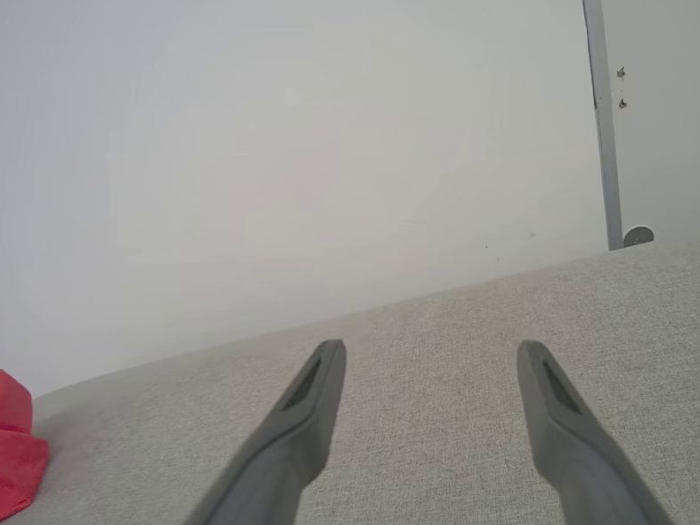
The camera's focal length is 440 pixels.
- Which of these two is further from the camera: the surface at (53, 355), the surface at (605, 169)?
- the surface at (53, 355)
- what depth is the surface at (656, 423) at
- About 0.198 metres from the camera.
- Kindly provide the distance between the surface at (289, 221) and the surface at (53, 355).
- approx 0.539 metres
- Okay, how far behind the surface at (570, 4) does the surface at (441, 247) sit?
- 0.140 metres behind.
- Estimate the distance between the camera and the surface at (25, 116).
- I'd say 0.656 metres.
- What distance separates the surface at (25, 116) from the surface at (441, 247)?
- Roughly 0.576 metres.
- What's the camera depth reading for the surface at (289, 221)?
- It's roughly 0.650 metres from the lens.
